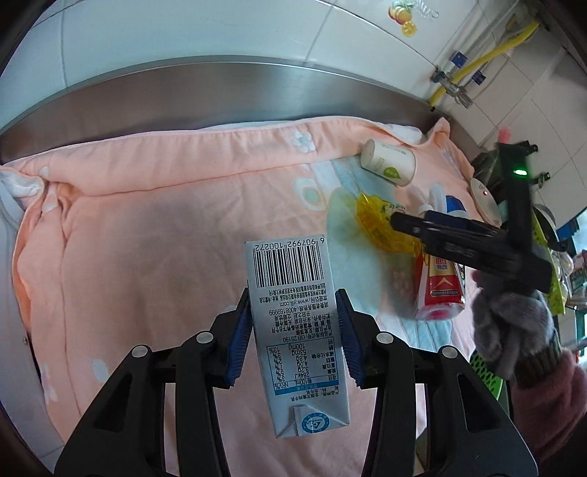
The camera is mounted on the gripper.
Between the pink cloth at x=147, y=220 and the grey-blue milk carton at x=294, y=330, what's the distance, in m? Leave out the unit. 0.190
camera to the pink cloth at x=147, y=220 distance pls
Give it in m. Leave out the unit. 0.198
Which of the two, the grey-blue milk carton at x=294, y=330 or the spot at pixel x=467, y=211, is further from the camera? spot at pixel x=467, y=211
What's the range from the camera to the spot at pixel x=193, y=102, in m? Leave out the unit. 0.221
